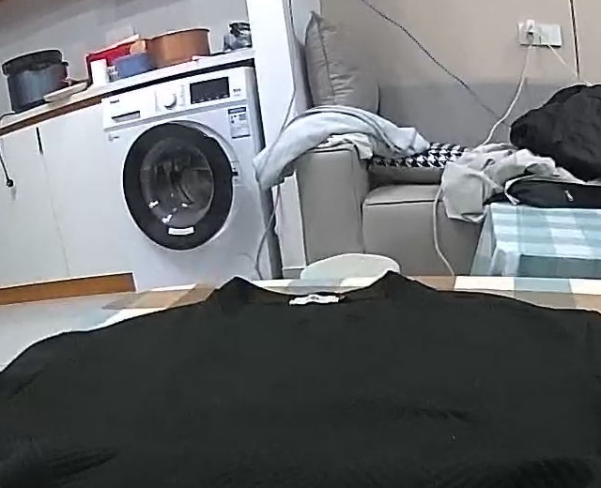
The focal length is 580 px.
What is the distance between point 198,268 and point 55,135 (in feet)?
3.48

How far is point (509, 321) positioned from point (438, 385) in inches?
5.58

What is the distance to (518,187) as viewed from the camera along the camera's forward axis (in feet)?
5.28

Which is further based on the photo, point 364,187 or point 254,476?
point 364,187

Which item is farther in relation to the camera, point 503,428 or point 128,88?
point 128,88

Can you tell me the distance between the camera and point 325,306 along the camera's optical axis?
589 mm

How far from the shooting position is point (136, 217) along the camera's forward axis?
8.151 feet

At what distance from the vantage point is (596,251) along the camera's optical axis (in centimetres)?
107.2

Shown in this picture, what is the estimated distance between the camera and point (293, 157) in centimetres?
190.9

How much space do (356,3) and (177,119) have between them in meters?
1.01

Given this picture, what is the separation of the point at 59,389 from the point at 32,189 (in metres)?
2.67

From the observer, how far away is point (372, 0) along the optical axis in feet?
8.34

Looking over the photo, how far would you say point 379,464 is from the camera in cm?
28.0

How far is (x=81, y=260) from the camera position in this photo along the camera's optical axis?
2.77 metres

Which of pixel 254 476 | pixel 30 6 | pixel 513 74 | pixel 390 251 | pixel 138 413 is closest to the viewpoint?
pixel 254 476

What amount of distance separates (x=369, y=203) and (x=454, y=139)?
83.0cm

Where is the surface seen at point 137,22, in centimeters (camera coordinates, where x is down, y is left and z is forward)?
(-124.4, 84.7, 286.4)

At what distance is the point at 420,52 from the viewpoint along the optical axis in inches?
98.52

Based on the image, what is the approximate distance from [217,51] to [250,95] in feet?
1.38

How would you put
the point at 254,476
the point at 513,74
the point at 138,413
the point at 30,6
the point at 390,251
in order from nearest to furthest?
1. the point at 254,476
2. the point at 138,413
3. the point at 390,251
4. the point at 513,74
5. the point at 30,6

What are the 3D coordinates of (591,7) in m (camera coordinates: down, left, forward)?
(-1.180, -1.271, 2.235)

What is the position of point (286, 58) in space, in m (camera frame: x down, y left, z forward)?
(-0.721, 0.051, 2.124)

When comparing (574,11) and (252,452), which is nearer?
(252,452)
